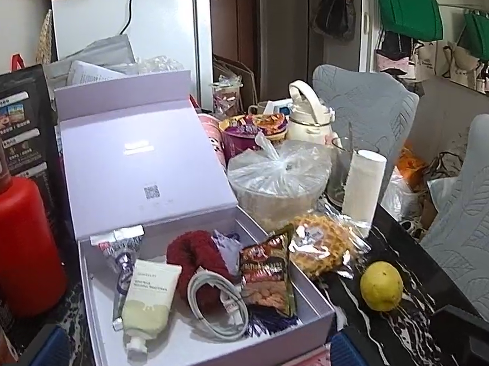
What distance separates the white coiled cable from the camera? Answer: The camera is 13.5 in from the white coiled cable.
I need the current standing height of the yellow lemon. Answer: I'd say 2.1 in.
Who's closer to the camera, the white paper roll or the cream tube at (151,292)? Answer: The cream tube is closer.
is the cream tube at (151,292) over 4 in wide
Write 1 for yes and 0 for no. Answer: 0
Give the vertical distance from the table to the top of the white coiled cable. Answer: Its top is 2.5 in up.
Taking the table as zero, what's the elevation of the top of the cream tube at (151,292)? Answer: Its top is 1.9 in up.
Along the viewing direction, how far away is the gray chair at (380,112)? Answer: Maybe 27.9 in.
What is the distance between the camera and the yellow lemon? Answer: Depth: 13.4 in.
